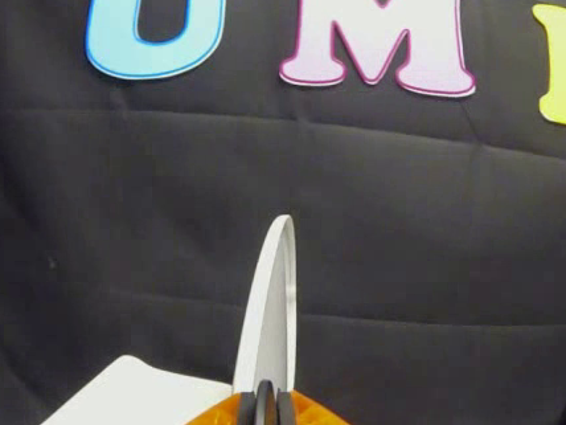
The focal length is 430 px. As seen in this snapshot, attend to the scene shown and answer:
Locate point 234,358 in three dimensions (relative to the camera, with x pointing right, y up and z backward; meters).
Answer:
(-0.089, -0.312, -0.767)

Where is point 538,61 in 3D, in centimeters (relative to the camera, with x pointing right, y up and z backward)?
(51.1, 34.8, -70.9)

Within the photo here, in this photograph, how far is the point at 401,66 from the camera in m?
0.719

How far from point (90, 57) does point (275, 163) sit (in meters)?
0.436

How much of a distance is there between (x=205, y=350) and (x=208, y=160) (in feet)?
1.315

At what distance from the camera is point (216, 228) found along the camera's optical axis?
748mm

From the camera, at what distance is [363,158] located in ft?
2.389

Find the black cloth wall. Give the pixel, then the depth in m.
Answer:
[417,261], 0.736 m

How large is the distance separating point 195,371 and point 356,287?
0.361 m

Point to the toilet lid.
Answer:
[271, 301]

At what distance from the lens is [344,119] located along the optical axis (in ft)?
2.382

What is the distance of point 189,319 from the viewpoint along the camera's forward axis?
0.765 m

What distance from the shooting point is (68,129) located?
2.445 feet

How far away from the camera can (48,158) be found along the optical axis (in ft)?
2.465

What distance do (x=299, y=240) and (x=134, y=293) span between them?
331 millimetres

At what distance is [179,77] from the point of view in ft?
2.401
